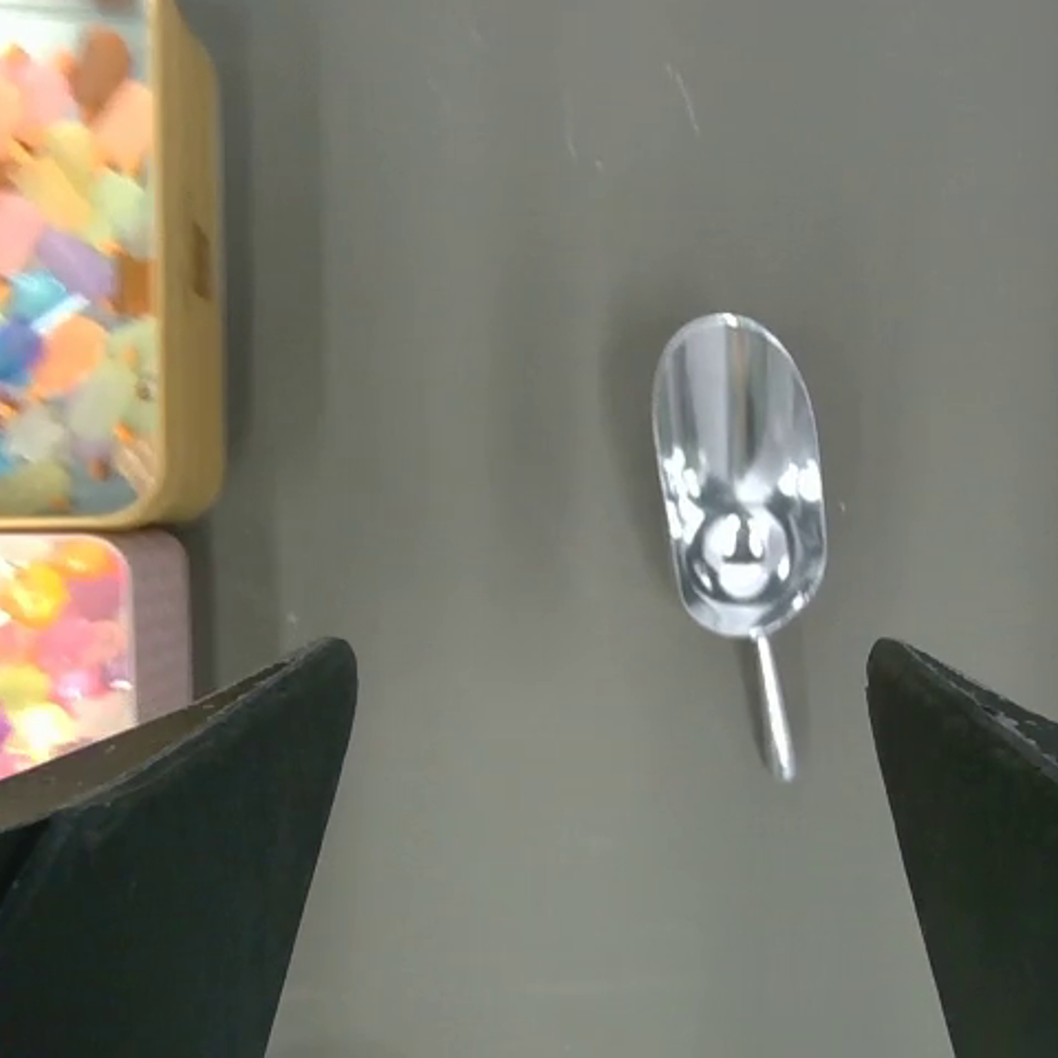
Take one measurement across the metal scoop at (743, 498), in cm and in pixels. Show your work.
Actual span: about 18.9 cm
Edges: (717, 313), (784, 778)
Span in the image = sqrt((784 - 717)^2 + (778 - 313)^2) = 470 px
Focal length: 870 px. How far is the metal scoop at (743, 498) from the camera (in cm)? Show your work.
Depth = focal length * actual span / span in the image = 870 * 18.9 / 470 = 35.0 cm
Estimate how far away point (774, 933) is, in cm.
35.7
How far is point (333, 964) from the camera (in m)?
0.329
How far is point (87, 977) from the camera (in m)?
0.075
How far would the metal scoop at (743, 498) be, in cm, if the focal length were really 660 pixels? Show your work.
Depth = focal length * actual span / span in the image = 660 * 18.9 / 470 = 26.5 cm
